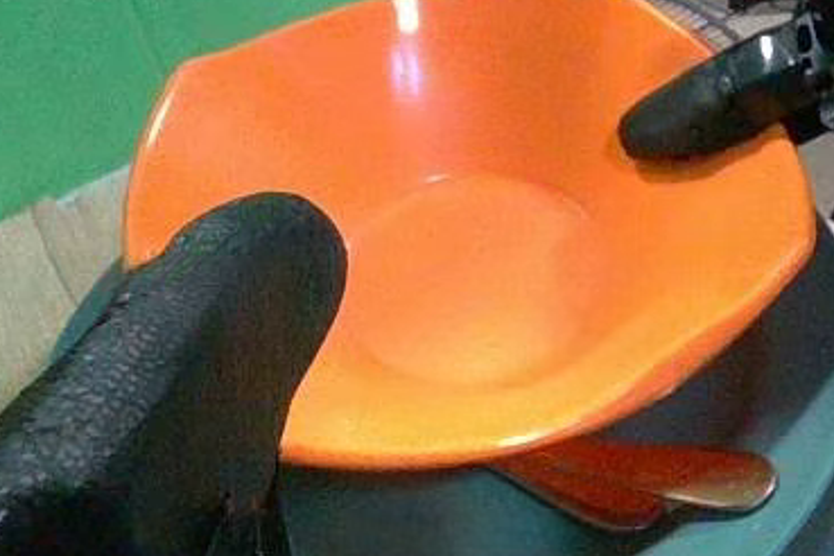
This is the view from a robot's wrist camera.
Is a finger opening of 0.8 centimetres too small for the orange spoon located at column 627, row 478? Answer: Yes
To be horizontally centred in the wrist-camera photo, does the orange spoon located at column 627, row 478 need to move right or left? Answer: left
